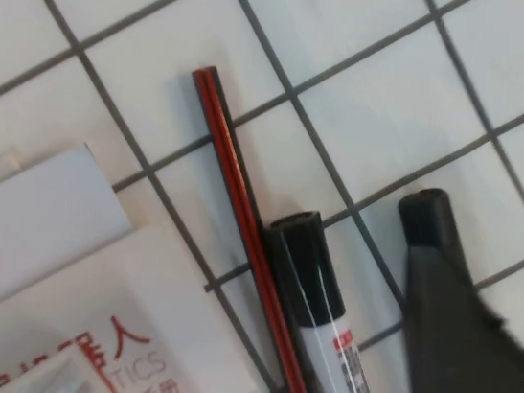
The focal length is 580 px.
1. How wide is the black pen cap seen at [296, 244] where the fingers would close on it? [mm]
17
